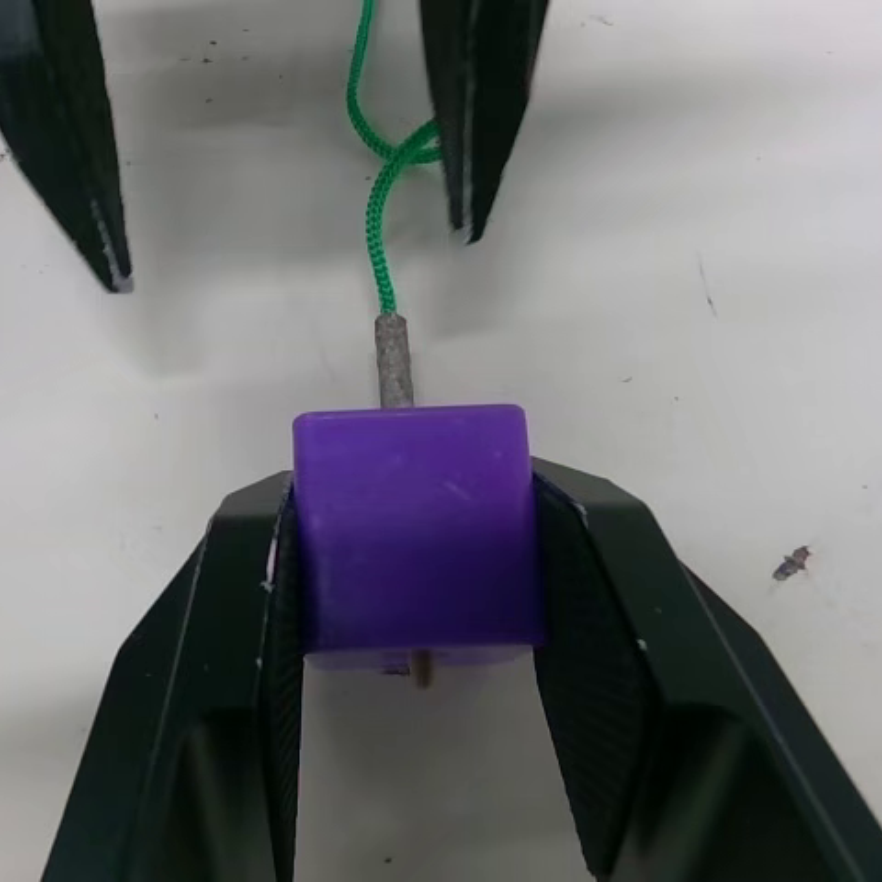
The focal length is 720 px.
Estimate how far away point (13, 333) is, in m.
0.12
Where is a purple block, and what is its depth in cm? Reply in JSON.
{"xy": [416, 524], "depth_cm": 8.1}
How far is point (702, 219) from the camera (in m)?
0.12
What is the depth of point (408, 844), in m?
0.09
